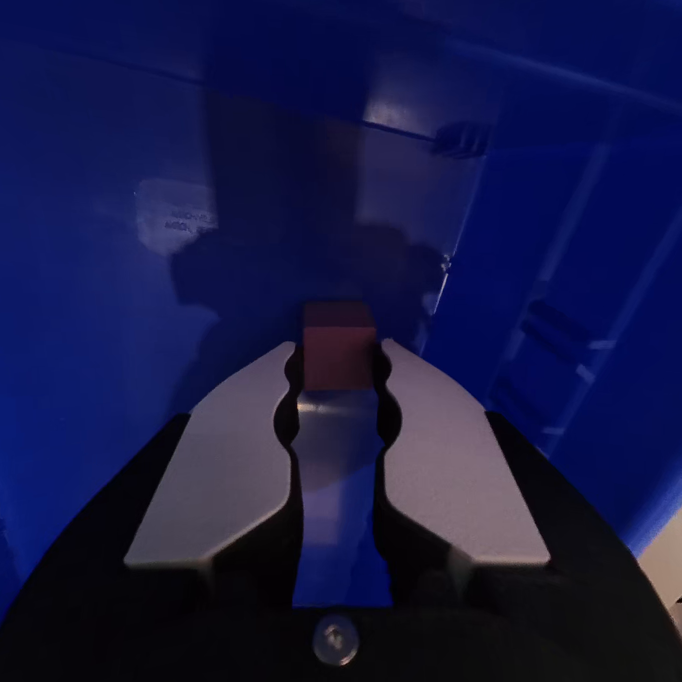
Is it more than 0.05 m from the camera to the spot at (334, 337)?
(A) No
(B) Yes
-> B
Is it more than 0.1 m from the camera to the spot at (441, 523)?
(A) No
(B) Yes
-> A
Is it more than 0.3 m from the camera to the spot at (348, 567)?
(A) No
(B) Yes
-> A
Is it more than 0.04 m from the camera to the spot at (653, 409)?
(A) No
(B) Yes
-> B
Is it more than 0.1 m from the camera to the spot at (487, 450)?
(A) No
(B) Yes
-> A
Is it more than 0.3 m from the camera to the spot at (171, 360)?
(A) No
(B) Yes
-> A
